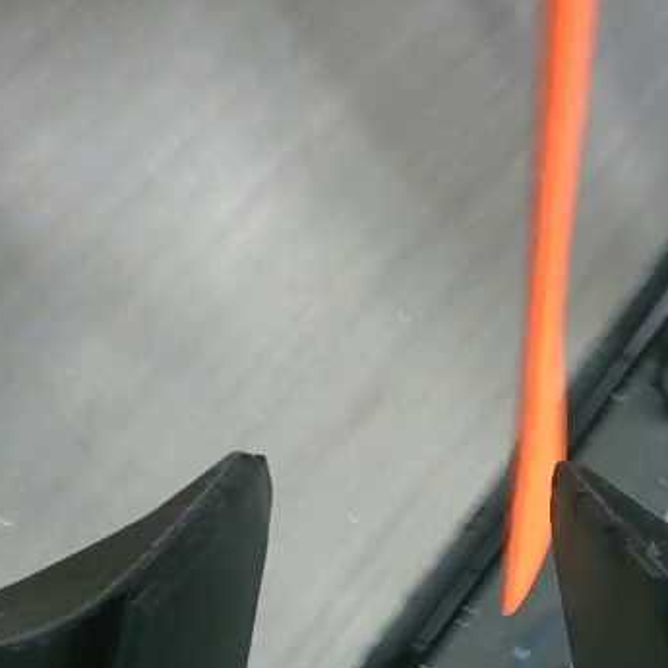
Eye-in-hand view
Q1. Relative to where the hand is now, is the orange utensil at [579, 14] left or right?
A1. Right!

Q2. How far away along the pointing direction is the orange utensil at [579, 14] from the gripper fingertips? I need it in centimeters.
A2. 30.0 cm in the pointing direction.

